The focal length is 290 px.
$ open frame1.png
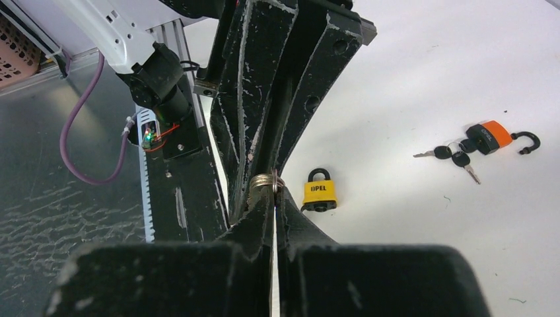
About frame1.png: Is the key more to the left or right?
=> Right
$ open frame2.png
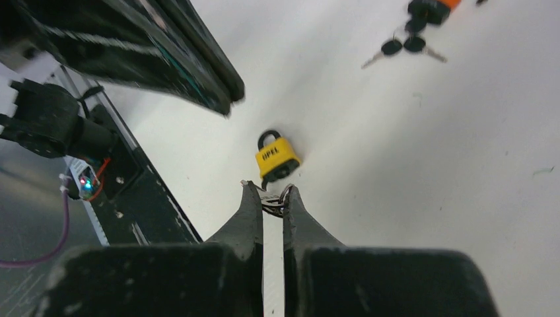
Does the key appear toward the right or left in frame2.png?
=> Right
